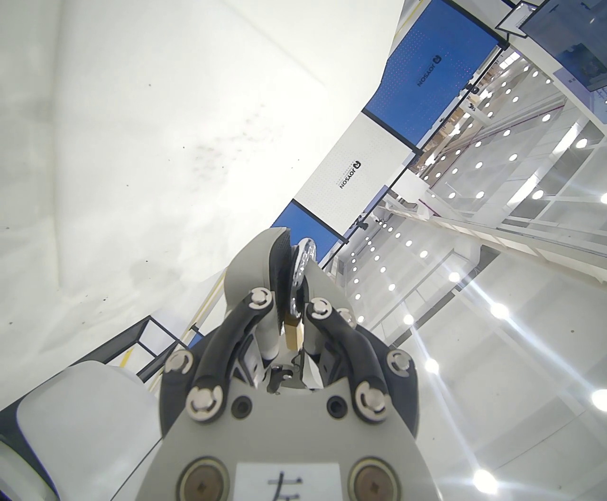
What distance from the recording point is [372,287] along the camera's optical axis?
23.055 ft

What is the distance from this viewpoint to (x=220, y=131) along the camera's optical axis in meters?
0.179

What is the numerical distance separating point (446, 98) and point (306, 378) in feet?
12.101

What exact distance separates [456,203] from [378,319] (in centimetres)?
360.4

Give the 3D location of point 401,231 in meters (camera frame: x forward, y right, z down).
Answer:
(6.947, 3.286, -0.633)

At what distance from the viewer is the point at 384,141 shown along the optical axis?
2.997 m

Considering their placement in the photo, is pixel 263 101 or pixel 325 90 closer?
pixel 263 101

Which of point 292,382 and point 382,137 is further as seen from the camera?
point 382,137

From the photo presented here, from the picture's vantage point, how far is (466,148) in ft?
19.727

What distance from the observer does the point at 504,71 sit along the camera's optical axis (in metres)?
4.122

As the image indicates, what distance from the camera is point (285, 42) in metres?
0.167

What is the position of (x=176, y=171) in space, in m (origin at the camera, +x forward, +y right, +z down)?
(0.170, -0.090, -0.061)

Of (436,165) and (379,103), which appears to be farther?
(436,165)

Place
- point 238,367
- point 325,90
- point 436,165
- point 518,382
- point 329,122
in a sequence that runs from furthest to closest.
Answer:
point 436,165
point 518,382
point 329,122
point 325,90
point 238,367

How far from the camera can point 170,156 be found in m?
0.154

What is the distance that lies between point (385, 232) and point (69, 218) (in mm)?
7621

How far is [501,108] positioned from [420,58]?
162.94 inches

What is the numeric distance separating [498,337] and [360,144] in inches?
156.13

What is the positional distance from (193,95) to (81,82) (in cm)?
6.2

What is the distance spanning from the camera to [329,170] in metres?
3.253

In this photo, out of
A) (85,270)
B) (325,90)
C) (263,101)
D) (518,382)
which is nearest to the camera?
(85,270)

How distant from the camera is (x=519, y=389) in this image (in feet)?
10.175

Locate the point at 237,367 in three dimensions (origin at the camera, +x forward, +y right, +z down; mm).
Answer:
(76, -20, 39)
